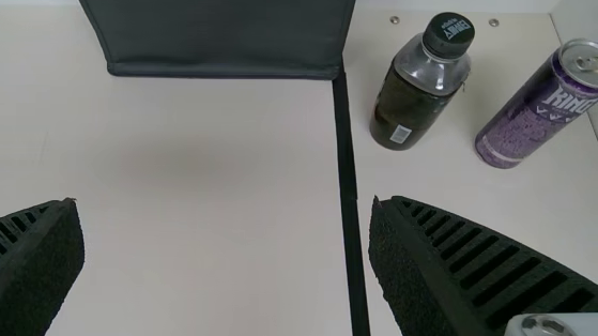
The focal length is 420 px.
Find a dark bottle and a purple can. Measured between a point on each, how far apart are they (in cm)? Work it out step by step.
Dark bottle: at (419, 87), depth ≈ 39.5 cm
Purple can: at (539, 108), depth ≈ 39.6 cm
Difference across the image ≈ 11.7 cm
Depth difference = 39.6 - 39.5 = 0.1 cm
Total distance = √(difference across the image² + depth difference²) = √(11.7² + 0.1²) = 11.7 cm
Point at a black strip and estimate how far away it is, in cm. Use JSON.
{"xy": [351, 184], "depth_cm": 48.1}
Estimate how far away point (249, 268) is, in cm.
43.8
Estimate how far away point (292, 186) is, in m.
0.478
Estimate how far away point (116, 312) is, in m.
0.416
